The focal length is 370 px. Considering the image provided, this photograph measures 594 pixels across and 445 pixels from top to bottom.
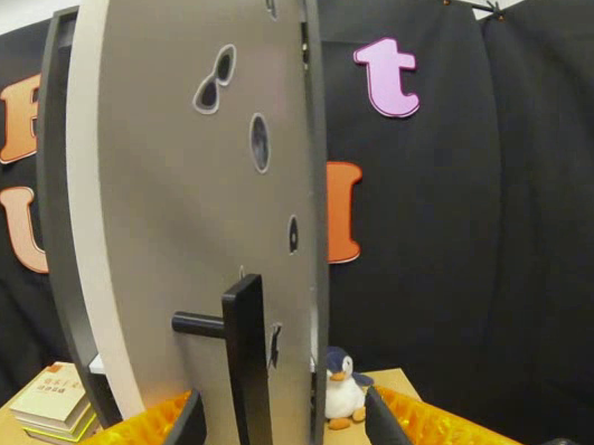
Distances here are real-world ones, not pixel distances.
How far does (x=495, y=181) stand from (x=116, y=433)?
1.08 meters

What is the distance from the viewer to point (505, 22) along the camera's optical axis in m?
0.84

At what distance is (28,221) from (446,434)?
116.6cm

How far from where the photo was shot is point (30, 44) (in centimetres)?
81.4

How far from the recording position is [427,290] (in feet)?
3.14

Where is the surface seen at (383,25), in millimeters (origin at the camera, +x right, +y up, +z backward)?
(248, 645, -881)

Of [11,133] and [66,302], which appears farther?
[11,133]

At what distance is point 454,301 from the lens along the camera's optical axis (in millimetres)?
967

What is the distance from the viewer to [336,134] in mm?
905

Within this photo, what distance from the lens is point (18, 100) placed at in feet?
2.73

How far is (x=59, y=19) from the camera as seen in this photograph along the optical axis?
15.43 inches

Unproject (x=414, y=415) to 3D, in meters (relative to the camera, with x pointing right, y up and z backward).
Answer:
(0.045, -0.081, -0.113)

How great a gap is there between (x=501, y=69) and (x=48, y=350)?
176.4 cm

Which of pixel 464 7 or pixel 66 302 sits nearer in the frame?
pixel 66 302

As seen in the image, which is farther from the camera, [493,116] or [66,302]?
[493,116]

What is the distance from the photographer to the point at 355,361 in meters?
0.97

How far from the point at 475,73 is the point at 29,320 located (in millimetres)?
1640

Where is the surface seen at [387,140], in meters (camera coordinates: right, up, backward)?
(0.236, 0.247, -0.916)

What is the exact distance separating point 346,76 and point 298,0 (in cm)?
47.7

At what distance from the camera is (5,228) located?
34.64 inches

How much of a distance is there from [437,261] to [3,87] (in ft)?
4.83
